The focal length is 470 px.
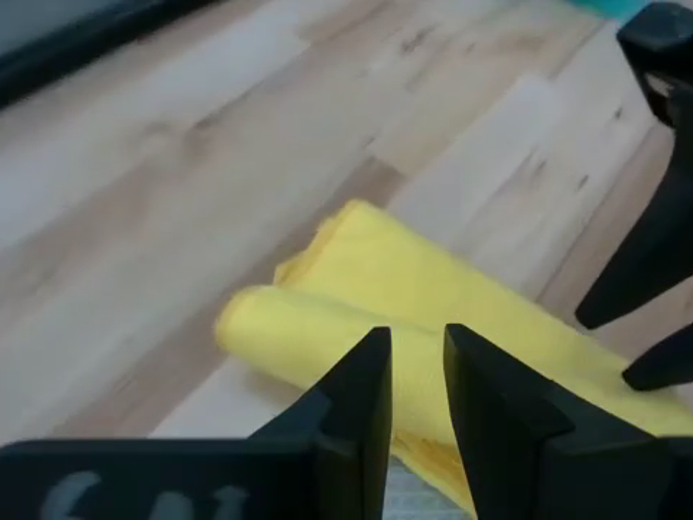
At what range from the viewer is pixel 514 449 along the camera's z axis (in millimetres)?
64

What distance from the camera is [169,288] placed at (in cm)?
24.2

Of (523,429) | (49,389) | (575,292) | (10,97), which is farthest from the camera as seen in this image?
(10,97)

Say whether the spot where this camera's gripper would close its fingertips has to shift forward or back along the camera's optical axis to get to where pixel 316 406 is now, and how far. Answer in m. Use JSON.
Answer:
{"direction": "back", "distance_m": 0.041}

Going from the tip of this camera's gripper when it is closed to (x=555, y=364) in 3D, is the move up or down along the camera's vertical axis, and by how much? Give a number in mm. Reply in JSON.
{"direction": "down", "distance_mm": 22}

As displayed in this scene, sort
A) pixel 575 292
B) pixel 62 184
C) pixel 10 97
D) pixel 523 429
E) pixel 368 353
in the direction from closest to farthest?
1. pixel 523 429
2. pixel 368 353
3. pixel 575 292
4. pixel 62 184
5. pixel 10 97

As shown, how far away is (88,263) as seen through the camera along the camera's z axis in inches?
9.79

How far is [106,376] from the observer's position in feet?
0.715

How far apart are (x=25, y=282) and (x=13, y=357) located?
0.040m

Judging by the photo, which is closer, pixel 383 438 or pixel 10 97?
pixel 383 438

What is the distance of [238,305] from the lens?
18.4 centimetres

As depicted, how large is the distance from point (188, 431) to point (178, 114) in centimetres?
20.0

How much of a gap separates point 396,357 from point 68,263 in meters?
0.184

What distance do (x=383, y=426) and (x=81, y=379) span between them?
191mm

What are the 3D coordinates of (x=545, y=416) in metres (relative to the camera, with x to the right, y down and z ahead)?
(0.027, 0.021, 0.062)

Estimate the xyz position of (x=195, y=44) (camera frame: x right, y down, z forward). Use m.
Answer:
(-0.109, -0.157, 0.346)

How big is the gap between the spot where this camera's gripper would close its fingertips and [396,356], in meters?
0.061

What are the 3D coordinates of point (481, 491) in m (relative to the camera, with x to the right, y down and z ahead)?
(0.023, 0.040, 0.078)

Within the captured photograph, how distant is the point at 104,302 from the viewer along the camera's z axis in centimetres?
23.7

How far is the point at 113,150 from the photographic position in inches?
11.42

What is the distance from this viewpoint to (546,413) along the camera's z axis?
62 millimetres

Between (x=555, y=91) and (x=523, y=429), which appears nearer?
(x=523, y=429)

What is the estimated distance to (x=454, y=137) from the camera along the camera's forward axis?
0.303 meters

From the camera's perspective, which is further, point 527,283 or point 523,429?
point 527,283

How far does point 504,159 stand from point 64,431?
276 millimetres

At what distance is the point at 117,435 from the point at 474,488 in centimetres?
17.5

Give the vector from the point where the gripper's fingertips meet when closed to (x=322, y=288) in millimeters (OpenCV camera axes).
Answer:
(-27, -7, 105)
